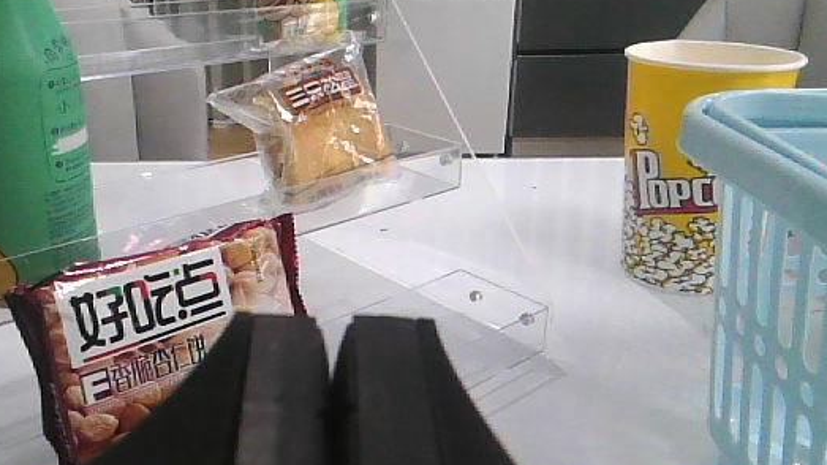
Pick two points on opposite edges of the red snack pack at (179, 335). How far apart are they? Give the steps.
True span ≈ 13.3 cm
Edge pixels: (38, 376), (301, 300)
Span in pixels = sqrt((301 - 38)^2 + (376 - 300)^2) = 274 px
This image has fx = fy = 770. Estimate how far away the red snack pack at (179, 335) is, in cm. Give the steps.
Distance from the camera = focal length * true span / span in pixels = 770 * 13.3 / 274 = 37.4 cm
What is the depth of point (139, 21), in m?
0.443
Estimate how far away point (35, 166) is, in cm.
35.0
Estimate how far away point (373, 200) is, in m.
0.494
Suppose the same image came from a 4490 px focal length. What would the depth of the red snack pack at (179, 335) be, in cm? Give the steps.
Distance from the camera = focal length * true span / span in pixels = 4490 * 13.3 / 274 = 217.9 cm
